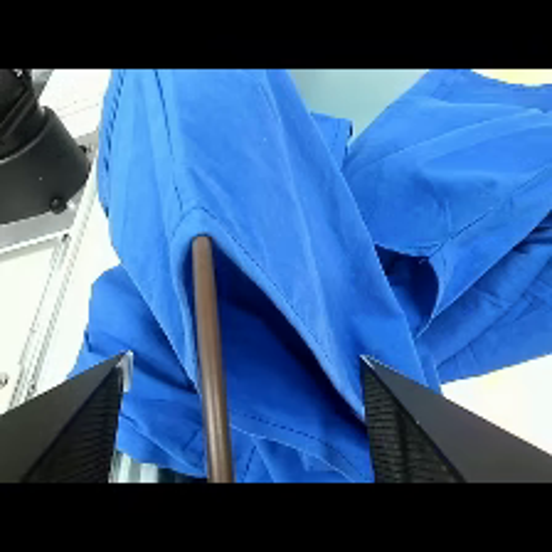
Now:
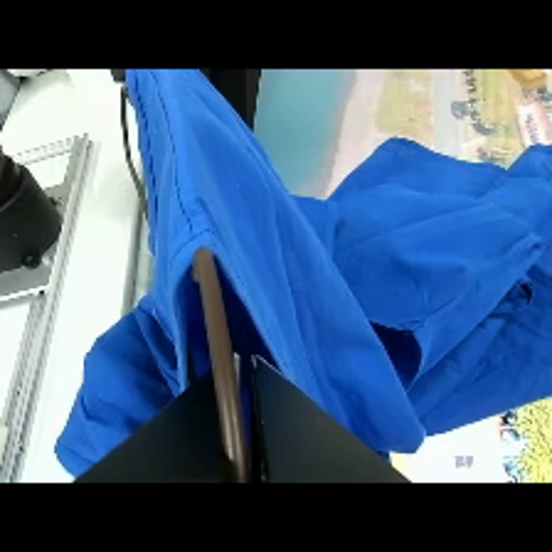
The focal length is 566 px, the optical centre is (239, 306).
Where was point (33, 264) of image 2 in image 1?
[59, 208]
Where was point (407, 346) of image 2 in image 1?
[425, 272]
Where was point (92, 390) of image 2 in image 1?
[96, 323]
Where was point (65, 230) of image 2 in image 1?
[92, 177]
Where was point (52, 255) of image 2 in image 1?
[78, 199]
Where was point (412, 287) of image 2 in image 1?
[434, 205]
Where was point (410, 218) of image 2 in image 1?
[440, 133]
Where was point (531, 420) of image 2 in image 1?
out of view
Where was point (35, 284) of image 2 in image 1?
[60, 228]
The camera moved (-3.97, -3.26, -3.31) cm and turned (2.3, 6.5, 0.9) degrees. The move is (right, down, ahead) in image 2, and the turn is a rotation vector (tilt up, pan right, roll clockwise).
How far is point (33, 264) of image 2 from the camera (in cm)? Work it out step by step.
Match in image 1: (59, 208)
Lens distortion: small
Without the rotation = (59, 208) rotated by (-2.3, -6.5, -0.9) degrees = (-15, 231)
Parallax in x = -15 - 33 = -48 px
Pixels from centre = -15 - 239 = -254 px
Depth = (focal length * move right - pixels from centre * move ahead) / parallax = (566 * (-3.97) - (-254) * (-3.31)) / (-48) = (-2247.02 - 840.74) / (-48) = -3087.76 / (-48) = 64.3 cm
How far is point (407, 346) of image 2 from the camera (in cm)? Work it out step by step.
Match in image 1: (425, 272)
Lens distortion: small
Without the rotation = (425, 272) rotated by (-2.3, -6.5, -0.9) degrees = (356, 293)
Parallax in y = 293 - 346 = -53 px
Pixels from centre = 293 - 306 = -13 px
Depth = (focal length * move down - pixels from centre * move ahead) / parallax = (566 * (-3.26) - (-13) * (-3.31)) / (-53) = (-1845.16 - 43.03) / (-53) = -1888.19 / (-53) = 35.6 cm
